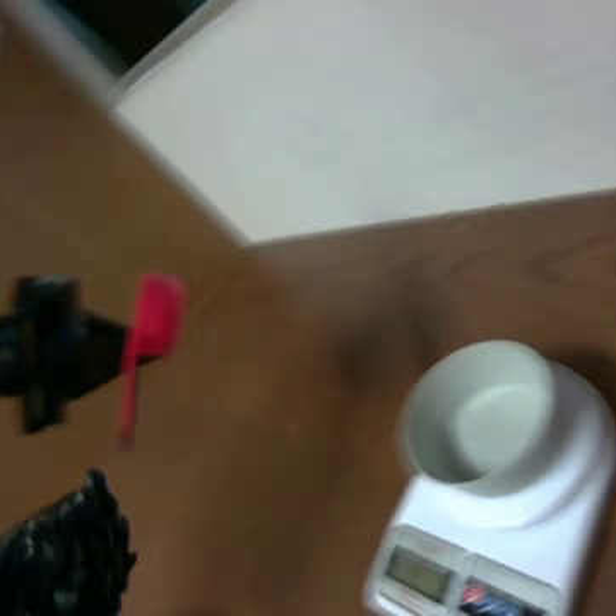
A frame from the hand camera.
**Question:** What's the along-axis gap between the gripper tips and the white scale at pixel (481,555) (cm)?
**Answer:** 21.3 centimeters

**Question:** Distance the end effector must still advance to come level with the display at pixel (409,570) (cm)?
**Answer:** 22.9 centimeters

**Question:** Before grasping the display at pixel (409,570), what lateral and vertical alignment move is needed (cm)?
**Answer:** right: 2.4 centimeters / down: 29.0 centimeters

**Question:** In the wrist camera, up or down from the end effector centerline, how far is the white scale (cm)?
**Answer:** down: 25.5 centimeters

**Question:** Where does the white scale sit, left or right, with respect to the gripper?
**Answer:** right

